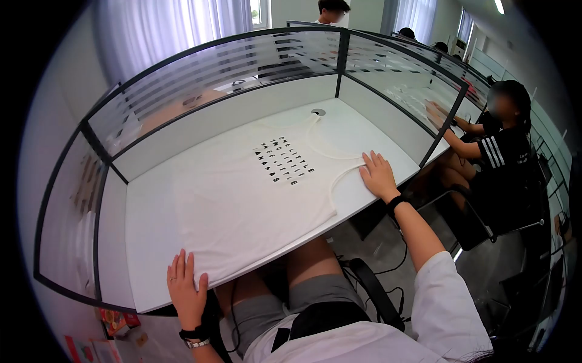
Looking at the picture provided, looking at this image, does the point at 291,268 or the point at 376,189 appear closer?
the point at 376,189

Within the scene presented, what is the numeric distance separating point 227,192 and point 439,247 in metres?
0.528

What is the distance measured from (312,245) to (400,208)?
323 millimetres

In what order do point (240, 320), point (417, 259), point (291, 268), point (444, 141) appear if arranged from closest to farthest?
point (417, 259) < point (240, 320) < point (291, 268) < point (444, 141)

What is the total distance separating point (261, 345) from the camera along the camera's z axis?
362 millimetres

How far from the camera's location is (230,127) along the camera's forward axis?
0.621 m

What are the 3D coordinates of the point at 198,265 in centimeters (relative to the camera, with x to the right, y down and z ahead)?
(-24.2, 16.8, 36.9)

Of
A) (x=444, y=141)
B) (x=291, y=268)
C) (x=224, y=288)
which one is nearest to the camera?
(x=224, y=288)

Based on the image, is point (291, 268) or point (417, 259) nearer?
point (417, 259)

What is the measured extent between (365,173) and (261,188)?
291 millimetres

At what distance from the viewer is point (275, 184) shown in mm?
500

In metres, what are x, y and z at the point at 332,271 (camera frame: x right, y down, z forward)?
(0.101, 0.251, 0.561)

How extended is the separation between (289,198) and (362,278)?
0.301 metres

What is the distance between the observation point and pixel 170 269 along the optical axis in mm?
340

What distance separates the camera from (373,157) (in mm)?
545

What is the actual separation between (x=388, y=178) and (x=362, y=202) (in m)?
0.111

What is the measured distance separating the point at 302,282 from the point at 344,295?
5.47 inches

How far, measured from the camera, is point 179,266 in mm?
343

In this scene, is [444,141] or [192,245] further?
[444,141]

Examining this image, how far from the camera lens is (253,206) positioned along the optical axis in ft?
1.501

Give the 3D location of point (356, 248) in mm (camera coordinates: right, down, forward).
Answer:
(386, 384, 1238)

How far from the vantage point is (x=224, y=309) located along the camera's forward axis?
0.464 meters

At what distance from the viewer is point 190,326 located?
0.894 ft
